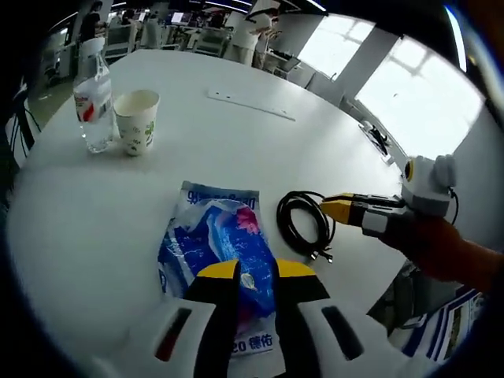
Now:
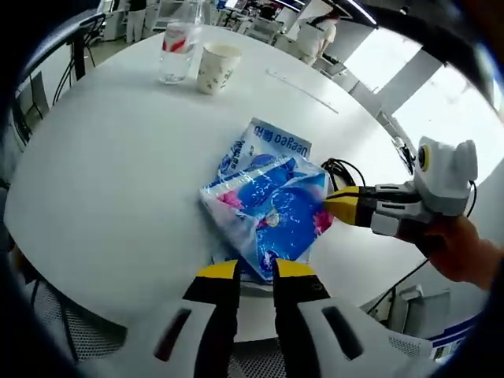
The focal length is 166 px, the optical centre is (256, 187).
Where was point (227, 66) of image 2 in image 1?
[143, 123]
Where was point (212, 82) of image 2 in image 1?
[134, 144]
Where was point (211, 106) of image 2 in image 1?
[140, 173]
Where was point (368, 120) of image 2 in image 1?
[329, 118]
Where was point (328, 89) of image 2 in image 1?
[281, 94]
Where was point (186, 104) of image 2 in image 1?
[115, 178]
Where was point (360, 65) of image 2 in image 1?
[314, 56]
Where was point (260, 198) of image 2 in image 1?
hidden
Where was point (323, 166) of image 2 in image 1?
[280, 206]
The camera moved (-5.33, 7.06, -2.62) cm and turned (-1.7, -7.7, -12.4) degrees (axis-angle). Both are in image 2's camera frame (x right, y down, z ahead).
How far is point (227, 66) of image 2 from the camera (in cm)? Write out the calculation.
Same point in image 1: (143, 123)
Lens distortion: too large to triangulate
Depth ≈ 20.1 cm
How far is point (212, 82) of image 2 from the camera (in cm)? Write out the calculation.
Same point in image 1: (134, 144)
Lens distortion: too large to triangulate
Depth ≈ 22.1 cm
